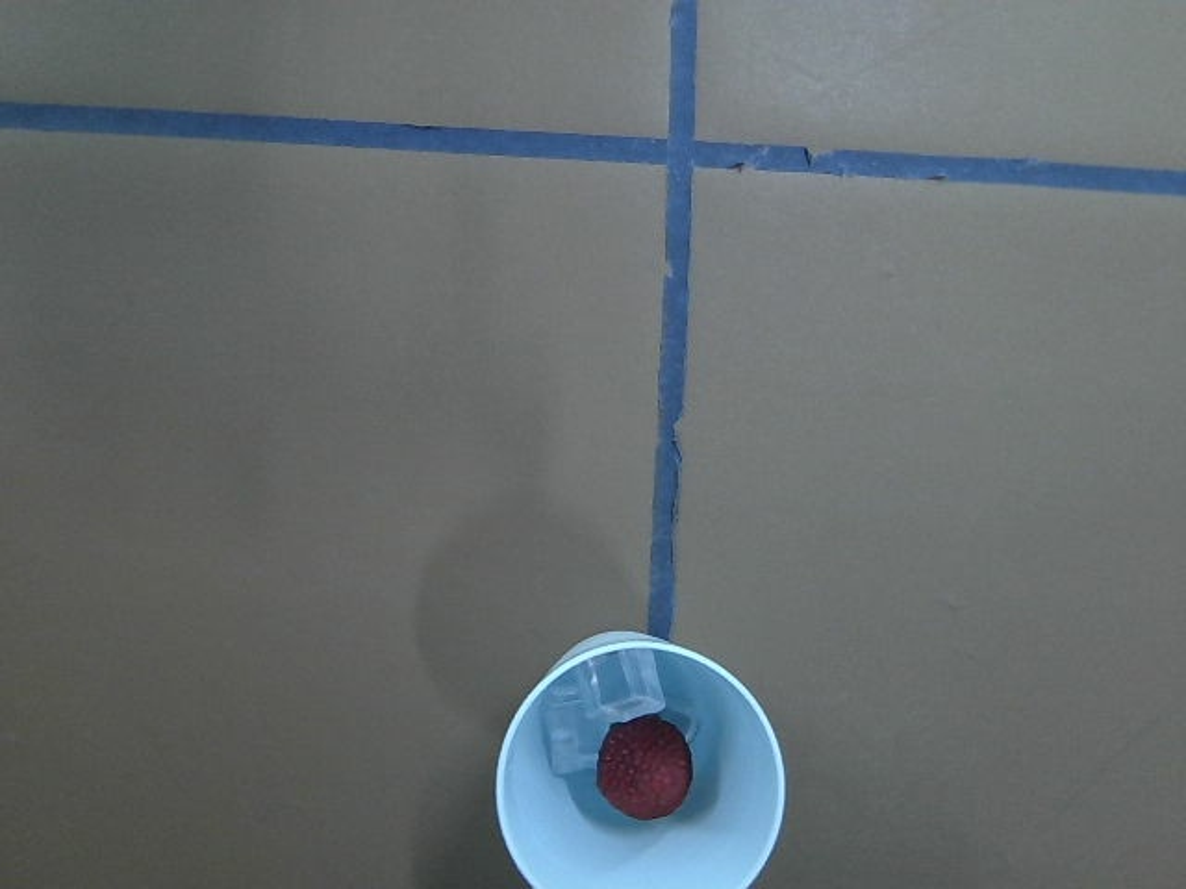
Quick check: width of the strawberry?
0.032m
What is the depth value of the cup?
0.255m
Length of the straight line joining the strawberry at 643,760 and the cup at 714,851?
0.041m
What's the range from the camera to the strawberry?
0.288m
